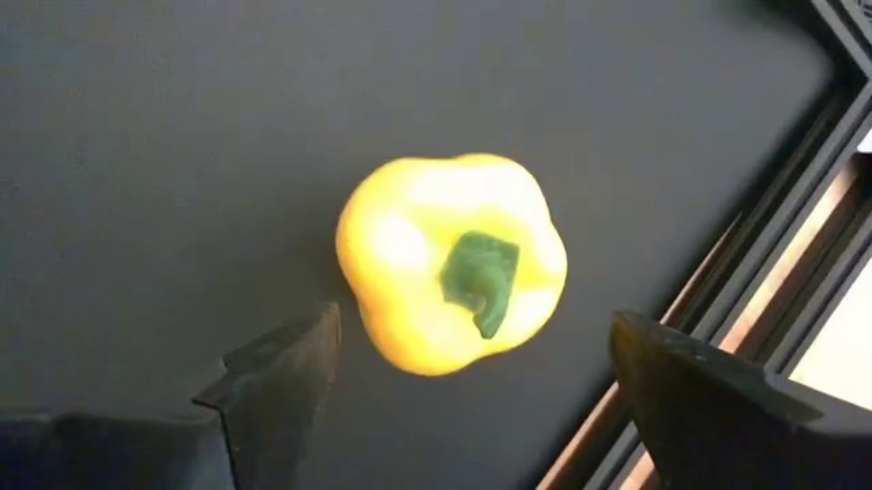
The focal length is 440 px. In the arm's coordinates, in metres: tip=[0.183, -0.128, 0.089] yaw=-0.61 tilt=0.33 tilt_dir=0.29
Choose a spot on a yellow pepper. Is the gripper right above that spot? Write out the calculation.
Yellow pepper: at (450, 262)
Where the gripper would land: (454, 299)
Gap right in the image ≈ -0.001 m
Gap up in the image ≈ 0.012 m
Image right, in the arm's axes = (cos(yaw), sin(yaw)) = (cos(-0.61), sin(-0.61)) = (0.820, -0.573)
Image up, in the arm's axes = (-sin(yaw), cos(yaw)) = (0.573, 0.820)
Move = gap right × image right + gap up × image up = -0.001 × (0.820, -0.573) + 0.012 × (0.573, 0.820) = (0.006, 0.010) m
Goal = tip + move = (0.183, -0.128) + (0.006, 0.010) = (0.189, -0.118) m
Length of the move = √(0.006² + 0.010²) = 0.012 m
Lined up (within 0.02 m)? 0.012 < 0.02, so yes
